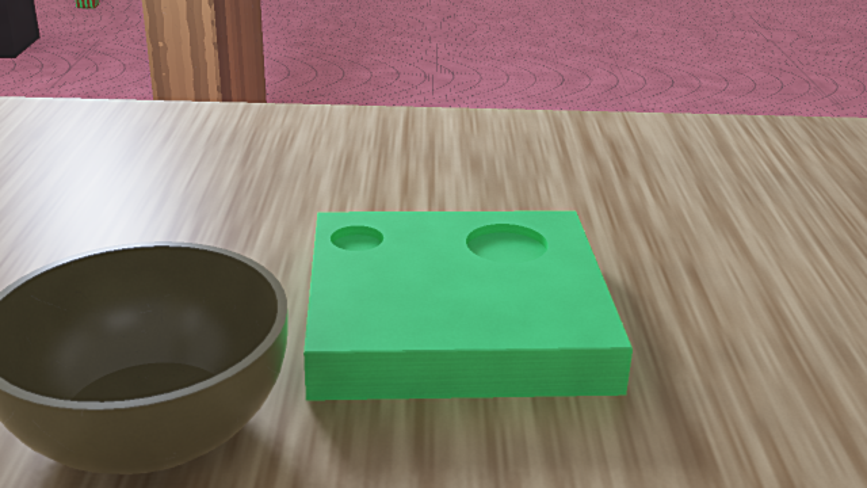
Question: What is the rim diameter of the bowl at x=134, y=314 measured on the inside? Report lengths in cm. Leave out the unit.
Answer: 8.8

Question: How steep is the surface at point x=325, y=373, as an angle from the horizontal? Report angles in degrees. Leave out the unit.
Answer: 90

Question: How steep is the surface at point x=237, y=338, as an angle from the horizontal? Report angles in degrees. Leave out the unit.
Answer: 56

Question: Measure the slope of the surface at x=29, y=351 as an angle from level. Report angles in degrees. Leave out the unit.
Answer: 65

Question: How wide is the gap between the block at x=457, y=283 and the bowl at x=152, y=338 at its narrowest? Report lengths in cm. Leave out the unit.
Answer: 0.9

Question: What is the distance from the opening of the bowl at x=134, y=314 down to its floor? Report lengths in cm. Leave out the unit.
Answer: 3.7

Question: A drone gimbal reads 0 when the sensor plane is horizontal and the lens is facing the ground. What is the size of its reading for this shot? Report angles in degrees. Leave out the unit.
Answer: 61

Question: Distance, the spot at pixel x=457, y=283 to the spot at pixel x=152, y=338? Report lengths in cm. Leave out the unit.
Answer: 11.2

